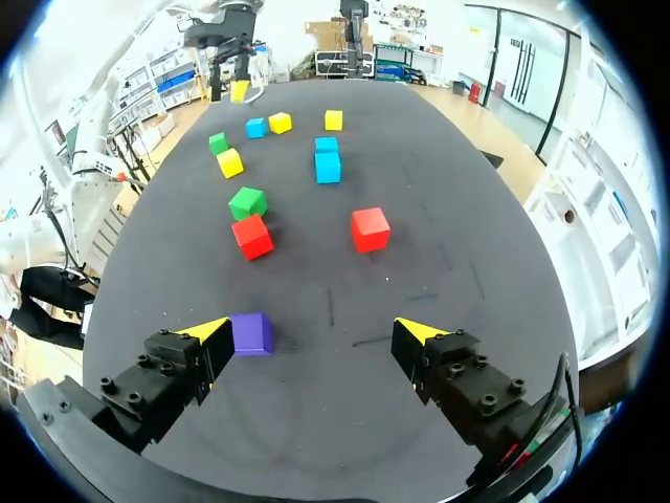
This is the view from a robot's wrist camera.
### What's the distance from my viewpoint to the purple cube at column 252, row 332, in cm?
14.9

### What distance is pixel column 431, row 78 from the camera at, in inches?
119.3

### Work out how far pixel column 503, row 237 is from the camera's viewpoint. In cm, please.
22.4

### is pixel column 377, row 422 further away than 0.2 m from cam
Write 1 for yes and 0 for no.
0

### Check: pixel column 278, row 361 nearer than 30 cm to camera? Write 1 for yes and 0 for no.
1

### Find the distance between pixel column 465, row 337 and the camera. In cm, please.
7.0

